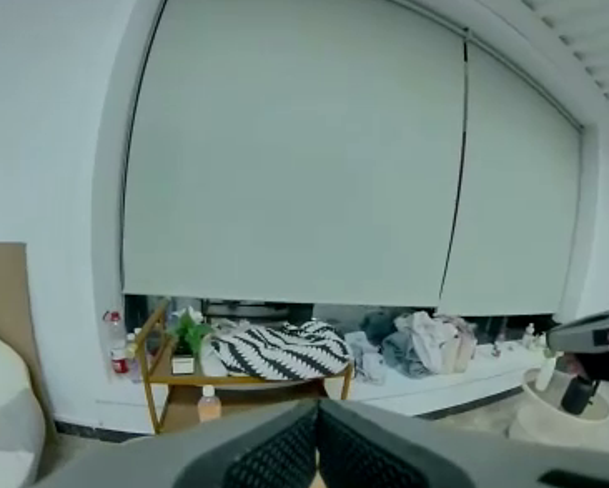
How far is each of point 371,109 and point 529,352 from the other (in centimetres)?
227.0

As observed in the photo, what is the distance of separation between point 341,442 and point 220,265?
1.129 m

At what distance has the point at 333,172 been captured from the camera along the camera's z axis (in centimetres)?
119.6

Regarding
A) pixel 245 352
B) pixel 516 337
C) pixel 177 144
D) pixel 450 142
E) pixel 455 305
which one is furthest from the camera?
pixel 516 337

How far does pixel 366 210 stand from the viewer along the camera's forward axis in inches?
49.20

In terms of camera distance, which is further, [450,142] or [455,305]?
[455,305]

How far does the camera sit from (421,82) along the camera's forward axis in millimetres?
1248

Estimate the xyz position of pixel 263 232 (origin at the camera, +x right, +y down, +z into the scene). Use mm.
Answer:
(-187, -55, 1157)

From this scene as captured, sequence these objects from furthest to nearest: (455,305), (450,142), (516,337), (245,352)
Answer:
(516,337) → (455,305) → (450,142) → (245,352)

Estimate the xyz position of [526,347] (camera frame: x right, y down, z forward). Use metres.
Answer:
(1.946, 0.841, 1.611)

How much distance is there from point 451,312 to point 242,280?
1.308m

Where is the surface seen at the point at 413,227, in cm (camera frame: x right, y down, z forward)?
(59.5, -10.2, 131.6)

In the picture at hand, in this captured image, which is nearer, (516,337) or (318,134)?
(318,134)

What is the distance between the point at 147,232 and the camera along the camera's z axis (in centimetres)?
105.7

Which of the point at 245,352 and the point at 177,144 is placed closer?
the point at 245,352

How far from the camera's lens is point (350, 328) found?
1.534 m

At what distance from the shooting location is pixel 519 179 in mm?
1466

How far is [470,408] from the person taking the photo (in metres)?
1.346

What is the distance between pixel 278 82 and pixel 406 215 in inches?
36.29

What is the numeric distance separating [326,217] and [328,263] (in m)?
0.229

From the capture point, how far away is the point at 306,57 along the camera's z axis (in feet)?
3.667

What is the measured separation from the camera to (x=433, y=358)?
1192 mm

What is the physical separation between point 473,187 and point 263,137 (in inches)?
49.41
